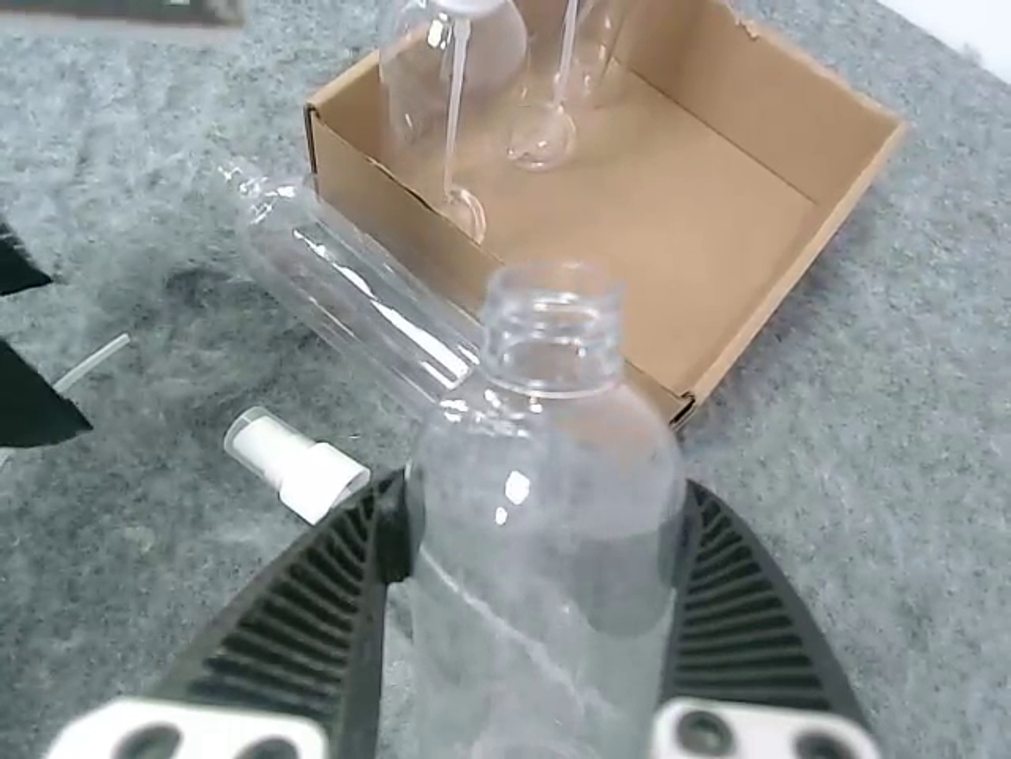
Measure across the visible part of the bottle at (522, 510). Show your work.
Actual span ≈ 4.6 cm
Endpoints: (409, 510), (680, 510)
Span in pixels = 680 - 409 = 271 px
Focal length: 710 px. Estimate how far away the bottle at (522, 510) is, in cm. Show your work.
Depth = focal length * actual span / span in pixels = 710 * 4.6 / 271 = 12.1 cm
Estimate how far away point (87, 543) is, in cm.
21.2
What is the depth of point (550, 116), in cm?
30.4
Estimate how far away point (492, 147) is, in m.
0.30
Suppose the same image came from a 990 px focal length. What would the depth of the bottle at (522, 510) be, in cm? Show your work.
Depth = focal length * actual span / span in pixels = 990 * 4.6 / 271 = 16.8 cm
